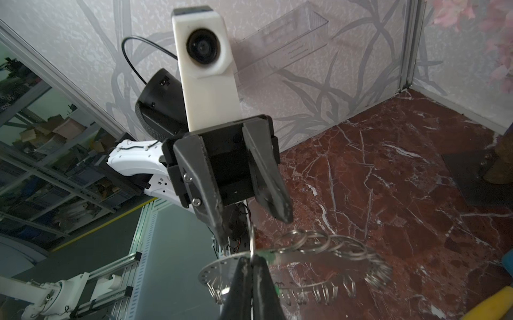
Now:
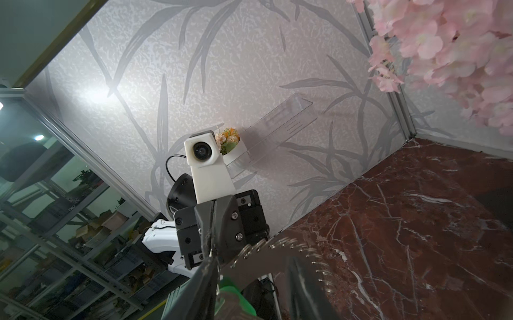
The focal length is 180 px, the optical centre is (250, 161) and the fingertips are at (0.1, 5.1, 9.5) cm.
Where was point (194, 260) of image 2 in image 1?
[190, 201]
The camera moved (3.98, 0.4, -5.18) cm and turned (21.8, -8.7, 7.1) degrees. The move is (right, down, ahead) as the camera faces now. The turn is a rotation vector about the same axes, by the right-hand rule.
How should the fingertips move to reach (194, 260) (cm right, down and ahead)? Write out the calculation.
Match in image 1: (190, 201)
Lens distortion: small, but non-square pixels can throw off triangulation
Estimated depth ≈ 20.9 cm
Right of the camera ≈ -6.5 cm
Down from the camera ≈ 10.7 cm
From the fingertips = (right, down, depth) - fingertips = (-6.5, 10.7, 20.9) - (0.1, 5.1, 9.5) = (-6.6, 5.6, 11.4) cm
Is that point where the fingertips would close? no
